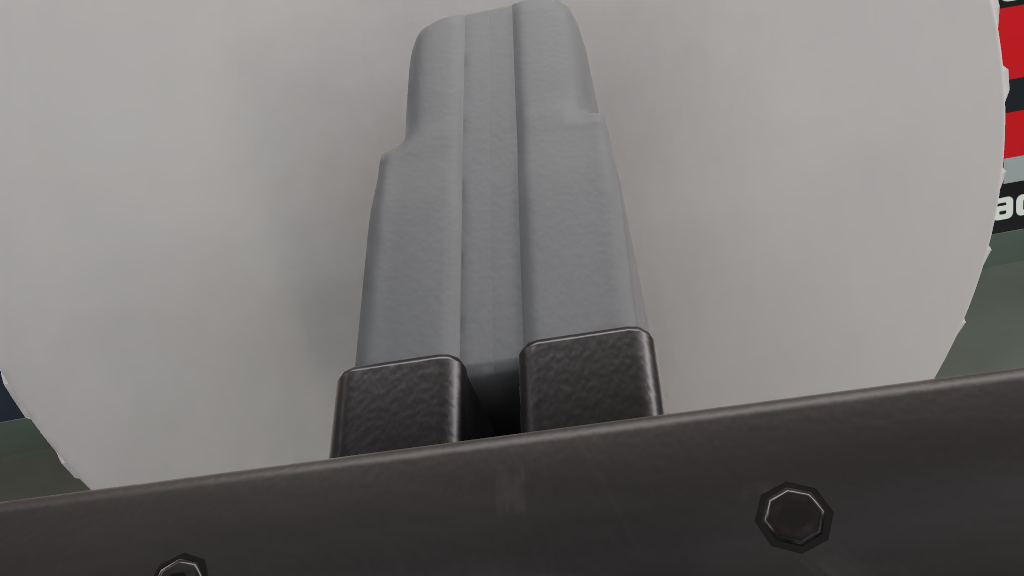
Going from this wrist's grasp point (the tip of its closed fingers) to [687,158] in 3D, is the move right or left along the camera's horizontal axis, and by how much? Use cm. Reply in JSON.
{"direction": "right", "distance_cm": 2.8}

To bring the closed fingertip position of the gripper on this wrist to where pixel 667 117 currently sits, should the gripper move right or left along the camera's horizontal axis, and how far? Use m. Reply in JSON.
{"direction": "right", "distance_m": 0.024}

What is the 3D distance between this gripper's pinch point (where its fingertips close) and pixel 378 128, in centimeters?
3.3

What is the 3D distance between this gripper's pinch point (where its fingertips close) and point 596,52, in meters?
0.03

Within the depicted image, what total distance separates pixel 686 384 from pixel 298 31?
89 millimetres

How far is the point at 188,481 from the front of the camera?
0.07m

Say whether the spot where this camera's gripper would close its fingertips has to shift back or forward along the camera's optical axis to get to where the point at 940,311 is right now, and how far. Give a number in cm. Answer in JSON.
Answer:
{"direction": "forward", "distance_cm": 4.1}

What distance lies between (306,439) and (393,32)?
0.239 ft

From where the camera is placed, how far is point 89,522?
74 mm

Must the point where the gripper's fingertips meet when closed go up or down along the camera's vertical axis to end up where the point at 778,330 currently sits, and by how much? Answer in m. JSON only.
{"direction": "down", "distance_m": 0.030}

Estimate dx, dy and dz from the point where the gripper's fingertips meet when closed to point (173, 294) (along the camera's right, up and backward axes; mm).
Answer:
(-58, -24, -31)

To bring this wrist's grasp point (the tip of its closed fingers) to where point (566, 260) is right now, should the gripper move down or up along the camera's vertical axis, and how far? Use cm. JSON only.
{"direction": "down", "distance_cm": 2.0}

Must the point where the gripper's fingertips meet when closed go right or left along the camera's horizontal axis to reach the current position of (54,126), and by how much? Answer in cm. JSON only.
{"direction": "left", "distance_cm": 7.3}

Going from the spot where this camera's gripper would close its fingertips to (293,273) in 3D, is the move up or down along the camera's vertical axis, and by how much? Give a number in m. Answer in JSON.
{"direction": "down", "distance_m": 0.020}

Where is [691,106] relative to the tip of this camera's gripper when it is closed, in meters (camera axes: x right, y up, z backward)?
(0.028, 0.007, -0.026)

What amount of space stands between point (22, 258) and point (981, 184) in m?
0.16

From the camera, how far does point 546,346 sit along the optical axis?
0.264 ft

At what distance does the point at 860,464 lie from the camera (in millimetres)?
63

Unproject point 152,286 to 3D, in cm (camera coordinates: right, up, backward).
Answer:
(-6.0, 0.0, -16.0)

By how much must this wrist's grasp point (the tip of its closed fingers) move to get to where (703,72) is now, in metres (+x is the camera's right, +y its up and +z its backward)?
(0.029, 0.012, -0.024)
